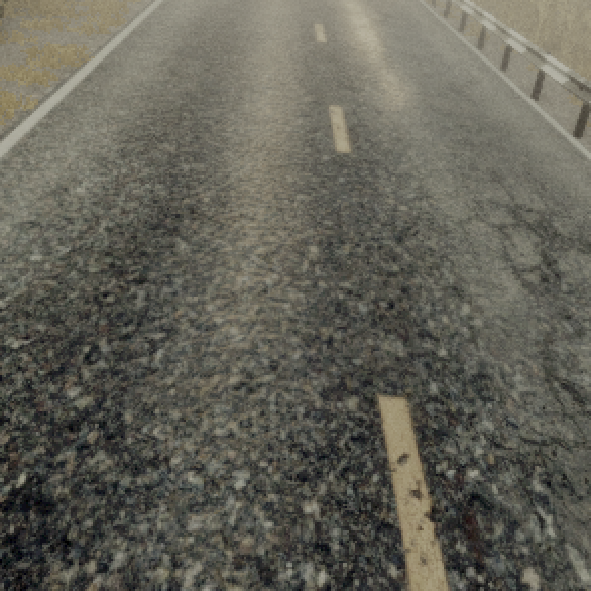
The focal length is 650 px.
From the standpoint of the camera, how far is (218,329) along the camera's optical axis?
176 inches

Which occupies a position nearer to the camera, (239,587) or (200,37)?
(239,587)

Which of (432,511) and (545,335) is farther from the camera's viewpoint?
(545,335)

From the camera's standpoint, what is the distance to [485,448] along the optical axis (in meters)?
3.78

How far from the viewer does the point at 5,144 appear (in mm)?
6908

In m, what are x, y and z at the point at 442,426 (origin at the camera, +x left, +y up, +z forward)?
(-0.89, -0.76, 3.90)

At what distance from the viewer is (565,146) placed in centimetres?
891

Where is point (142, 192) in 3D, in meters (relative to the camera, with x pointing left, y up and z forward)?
(1.43, 1.00, 6.11)

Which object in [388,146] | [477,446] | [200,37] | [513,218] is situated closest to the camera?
[477,446]

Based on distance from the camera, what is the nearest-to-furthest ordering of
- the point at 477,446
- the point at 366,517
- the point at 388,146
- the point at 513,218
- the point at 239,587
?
the point at 239,587 → the point at 366,517 → the point at 477,446 → the point at 513,218 → the point at 388,146

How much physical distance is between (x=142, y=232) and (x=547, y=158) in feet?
18.3

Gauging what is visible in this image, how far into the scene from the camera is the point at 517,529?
335 centimetres

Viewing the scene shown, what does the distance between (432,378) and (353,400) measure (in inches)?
23.6

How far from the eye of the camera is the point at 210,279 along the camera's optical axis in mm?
4968

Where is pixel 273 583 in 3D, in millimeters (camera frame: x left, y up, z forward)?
(87, -1255, 3014)

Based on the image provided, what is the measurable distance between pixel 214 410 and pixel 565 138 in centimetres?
769

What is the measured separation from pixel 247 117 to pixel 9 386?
16.8 ft

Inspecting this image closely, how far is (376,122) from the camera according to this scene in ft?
27.9

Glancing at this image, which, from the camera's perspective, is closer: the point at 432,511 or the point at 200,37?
the point at 432,511

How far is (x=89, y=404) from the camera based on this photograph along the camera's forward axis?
3.83 metres

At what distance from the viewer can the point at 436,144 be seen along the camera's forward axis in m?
8.07

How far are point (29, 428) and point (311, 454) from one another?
5.01 feet

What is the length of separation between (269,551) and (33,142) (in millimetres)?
5491
